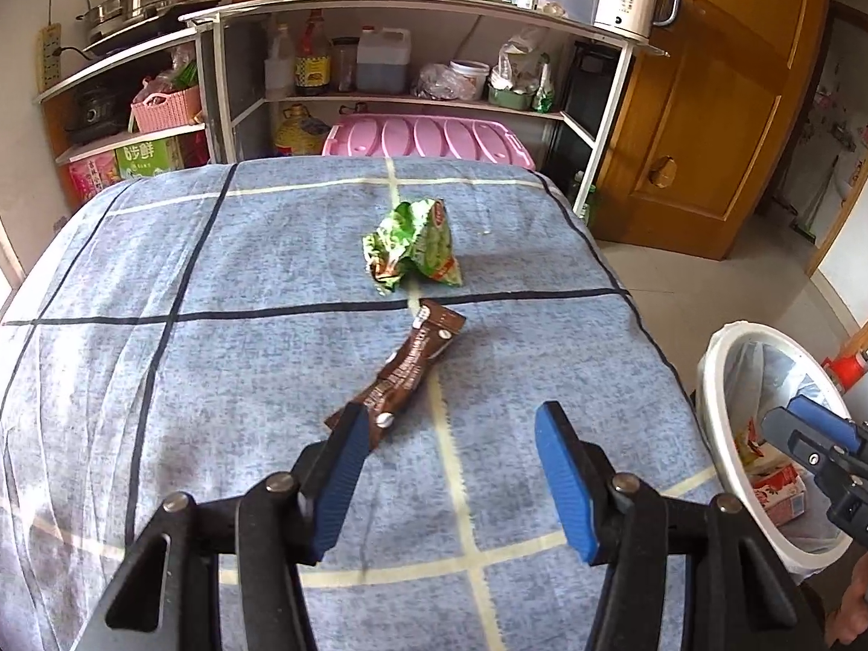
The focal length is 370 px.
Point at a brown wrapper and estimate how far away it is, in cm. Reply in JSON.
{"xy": [405, 373], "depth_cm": 18.8}
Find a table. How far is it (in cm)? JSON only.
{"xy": [154, 382], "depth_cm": 16.5}
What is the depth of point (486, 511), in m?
0.154
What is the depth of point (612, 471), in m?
0.080
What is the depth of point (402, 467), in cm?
16.3
